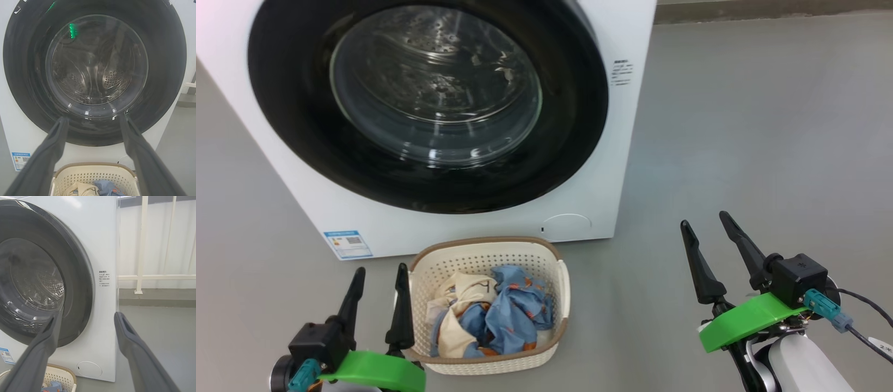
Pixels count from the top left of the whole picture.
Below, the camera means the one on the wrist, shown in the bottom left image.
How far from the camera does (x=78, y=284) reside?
34.5 centimetres

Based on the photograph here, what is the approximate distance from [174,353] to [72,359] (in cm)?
52.1

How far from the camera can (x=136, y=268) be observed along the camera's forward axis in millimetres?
1155

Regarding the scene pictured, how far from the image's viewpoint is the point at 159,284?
1.274m

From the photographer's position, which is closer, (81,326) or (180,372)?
(81,326)

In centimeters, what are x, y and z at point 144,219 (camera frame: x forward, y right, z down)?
(97.6, 32.5, -52.7)

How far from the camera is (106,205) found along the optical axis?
305mm

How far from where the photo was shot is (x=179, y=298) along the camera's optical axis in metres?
1.117

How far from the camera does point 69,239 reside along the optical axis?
301 mm

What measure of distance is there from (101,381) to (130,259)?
0.898m

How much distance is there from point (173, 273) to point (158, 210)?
0.493 meters

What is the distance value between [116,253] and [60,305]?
258mm

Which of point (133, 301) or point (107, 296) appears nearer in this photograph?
point (107, 296)

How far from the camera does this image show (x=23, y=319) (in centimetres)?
47.9

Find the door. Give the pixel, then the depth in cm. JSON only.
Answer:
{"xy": [84, 283], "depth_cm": 33.6}

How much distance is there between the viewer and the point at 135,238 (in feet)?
3.500

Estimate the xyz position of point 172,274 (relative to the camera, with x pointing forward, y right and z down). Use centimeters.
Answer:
(112.1, 58.8, -14.8)

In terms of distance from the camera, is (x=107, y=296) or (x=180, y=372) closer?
(x=107, y=296)

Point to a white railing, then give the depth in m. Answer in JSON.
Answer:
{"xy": [181, 277], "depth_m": 1.113}
